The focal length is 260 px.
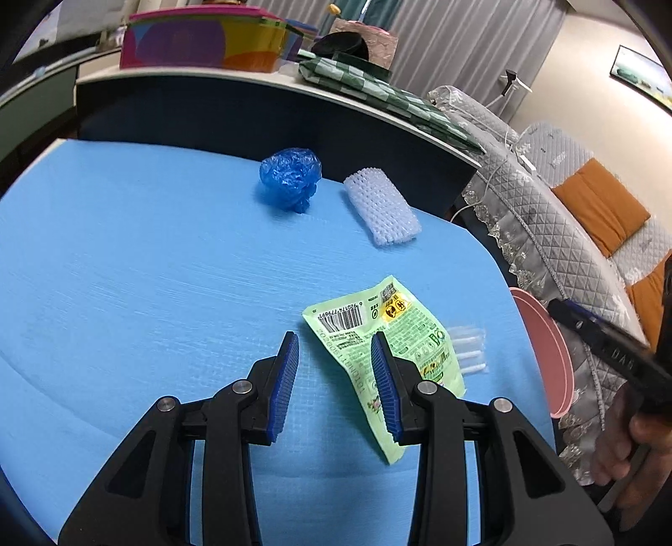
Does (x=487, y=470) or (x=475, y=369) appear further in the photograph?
(x=475, y=369)

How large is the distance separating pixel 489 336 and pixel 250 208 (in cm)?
27.0

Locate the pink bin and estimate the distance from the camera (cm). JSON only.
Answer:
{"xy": [545, 349], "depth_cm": 38.4}

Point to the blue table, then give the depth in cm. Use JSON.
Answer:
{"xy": [126, 272], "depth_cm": 14.0}

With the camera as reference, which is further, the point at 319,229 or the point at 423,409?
the point at 319,229

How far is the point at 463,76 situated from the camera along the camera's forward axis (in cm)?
147.3

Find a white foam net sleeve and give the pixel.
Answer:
(380, 206)

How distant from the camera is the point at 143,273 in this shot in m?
0.145

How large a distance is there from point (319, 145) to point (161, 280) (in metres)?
0.217

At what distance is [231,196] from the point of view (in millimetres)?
226

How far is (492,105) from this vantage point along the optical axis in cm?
153.4

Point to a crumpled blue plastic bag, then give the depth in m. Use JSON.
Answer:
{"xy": [289, 177], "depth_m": 0.208}

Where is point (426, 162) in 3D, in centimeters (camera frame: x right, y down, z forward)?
(11.1, -13.6, 28.3)

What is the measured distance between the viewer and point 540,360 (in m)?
0.389

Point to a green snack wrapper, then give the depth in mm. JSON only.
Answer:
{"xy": [409, 336], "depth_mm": 171}

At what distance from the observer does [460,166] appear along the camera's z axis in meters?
0.284

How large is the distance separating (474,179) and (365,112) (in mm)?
965

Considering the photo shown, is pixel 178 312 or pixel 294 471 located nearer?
pixel 294 471

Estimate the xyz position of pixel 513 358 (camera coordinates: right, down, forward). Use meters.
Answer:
(0.192, 0.092, 0.223)

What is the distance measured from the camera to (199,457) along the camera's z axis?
9.5cm

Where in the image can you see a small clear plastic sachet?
(466,349)

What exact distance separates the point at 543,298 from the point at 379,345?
75.8 centimetres

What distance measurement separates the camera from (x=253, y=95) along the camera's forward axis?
0.217m
